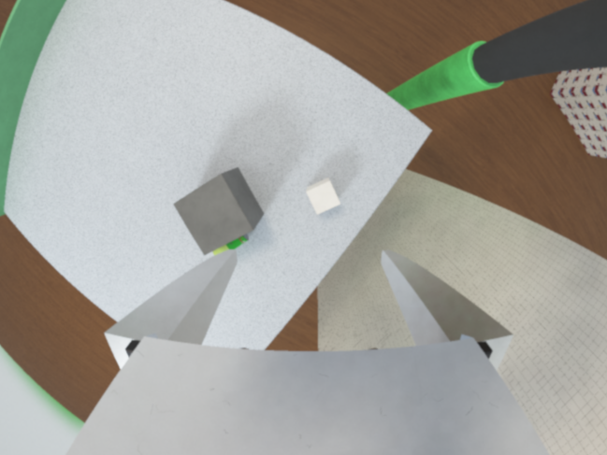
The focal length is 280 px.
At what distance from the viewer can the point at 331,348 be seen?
0.945 meters

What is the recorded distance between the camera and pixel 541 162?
49.35 inches

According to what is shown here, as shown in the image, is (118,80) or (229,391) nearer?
(229,391)

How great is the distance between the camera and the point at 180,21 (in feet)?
1.243

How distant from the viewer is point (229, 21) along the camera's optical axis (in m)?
0.381

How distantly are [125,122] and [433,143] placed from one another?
1.323m

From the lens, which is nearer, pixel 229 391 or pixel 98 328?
pixel 229 391

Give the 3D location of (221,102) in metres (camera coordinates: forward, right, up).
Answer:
(0.427, -0.139, 0.210)

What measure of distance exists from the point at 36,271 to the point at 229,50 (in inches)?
104.22

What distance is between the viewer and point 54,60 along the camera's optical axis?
38.9cm

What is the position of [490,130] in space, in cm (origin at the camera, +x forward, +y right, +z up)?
(123.0, 101.4, 52.6)

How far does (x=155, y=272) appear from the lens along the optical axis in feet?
1.747

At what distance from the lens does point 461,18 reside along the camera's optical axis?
3.429 ft

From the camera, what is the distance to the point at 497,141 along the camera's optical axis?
1.245 metres

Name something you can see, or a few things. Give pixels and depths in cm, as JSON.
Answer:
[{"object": "box", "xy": [220, 210], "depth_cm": 39.1}, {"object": "block", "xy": [323, 195], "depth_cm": 43.0}, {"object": "battery", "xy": [232, 245], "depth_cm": 48.2}]

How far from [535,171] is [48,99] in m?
2.183

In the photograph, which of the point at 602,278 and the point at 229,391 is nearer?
the point at 229,391

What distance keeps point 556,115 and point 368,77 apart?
127.8cm
